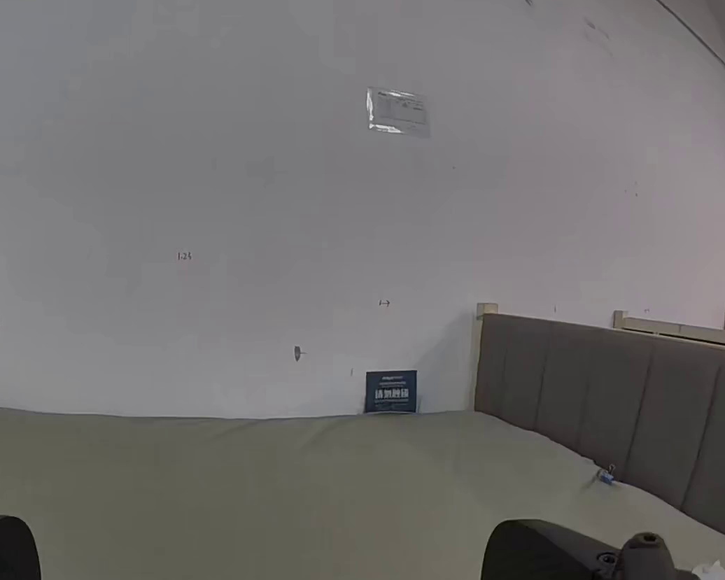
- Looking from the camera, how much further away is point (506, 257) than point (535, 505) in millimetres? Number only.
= 800
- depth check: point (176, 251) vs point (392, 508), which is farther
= point (176, 251)
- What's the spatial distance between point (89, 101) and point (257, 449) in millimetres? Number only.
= 1134
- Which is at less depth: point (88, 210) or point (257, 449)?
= point (257, 449)
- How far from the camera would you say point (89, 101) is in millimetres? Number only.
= 937
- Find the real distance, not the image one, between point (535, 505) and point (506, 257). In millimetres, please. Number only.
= 951
